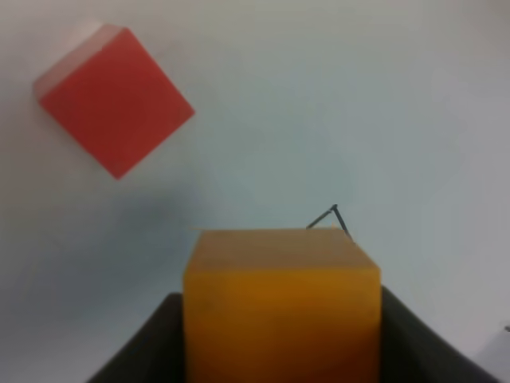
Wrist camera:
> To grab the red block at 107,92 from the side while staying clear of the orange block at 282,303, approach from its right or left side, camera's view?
left
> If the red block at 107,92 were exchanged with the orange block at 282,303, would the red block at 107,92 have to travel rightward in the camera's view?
yes
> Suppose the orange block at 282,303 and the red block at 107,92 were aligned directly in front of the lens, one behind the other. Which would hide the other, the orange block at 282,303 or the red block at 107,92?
the orange block
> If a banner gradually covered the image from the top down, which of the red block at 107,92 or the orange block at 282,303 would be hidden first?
the red block
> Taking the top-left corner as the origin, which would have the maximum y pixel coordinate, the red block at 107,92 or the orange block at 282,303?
the orange block
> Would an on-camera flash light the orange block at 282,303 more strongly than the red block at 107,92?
yes
